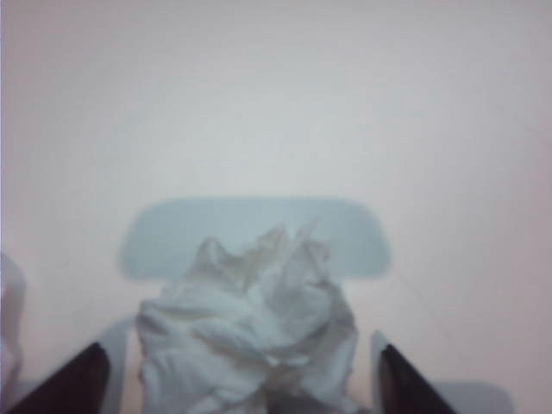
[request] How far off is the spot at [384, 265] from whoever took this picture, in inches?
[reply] approx. 5.0 in
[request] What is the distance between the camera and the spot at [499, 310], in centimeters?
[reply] approx. 12.3 cm
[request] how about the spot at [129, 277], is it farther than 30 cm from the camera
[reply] no
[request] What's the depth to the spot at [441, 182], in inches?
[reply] approx. 5.3 in
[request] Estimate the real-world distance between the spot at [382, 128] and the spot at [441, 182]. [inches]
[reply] approx. 1.1 in
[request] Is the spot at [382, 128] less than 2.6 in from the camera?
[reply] no
